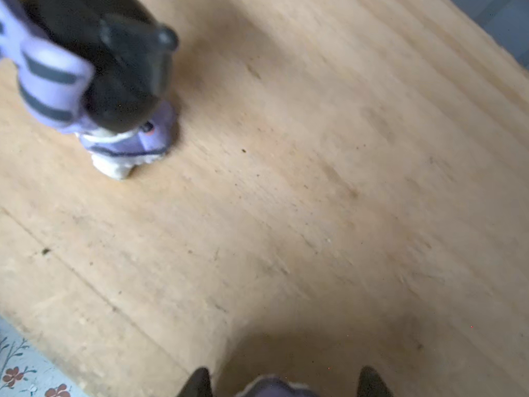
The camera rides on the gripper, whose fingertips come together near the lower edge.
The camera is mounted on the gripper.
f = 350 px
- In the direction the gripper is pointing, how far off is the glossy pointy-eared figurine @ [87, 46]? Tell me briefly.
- 15 millimeters in the pointing direction.
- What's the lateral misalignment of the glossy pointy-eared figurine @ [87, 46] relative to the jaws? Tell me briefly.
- It comes to 39 millimeters to the left.
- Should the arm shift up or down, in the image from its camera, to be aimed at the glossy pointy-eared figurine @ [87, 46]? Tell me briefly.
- In the picture, up.
